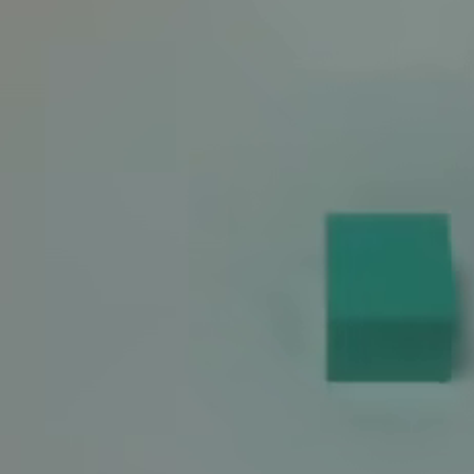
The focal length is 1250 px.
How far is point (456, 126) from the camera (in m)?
0.477
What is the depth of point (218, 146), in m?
0.469
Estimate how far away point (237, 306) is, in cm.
42.4
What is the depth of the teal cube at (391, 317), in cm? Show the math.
Real span ≈ 5.4 cm
Endpoints: (391, 214), (391, 380)
Apparent span = 380 − 214 = 166 px
Distance from the camera = focal length × real span / apparent span = 1250 × 5.4 / 166 = 40.7 cm
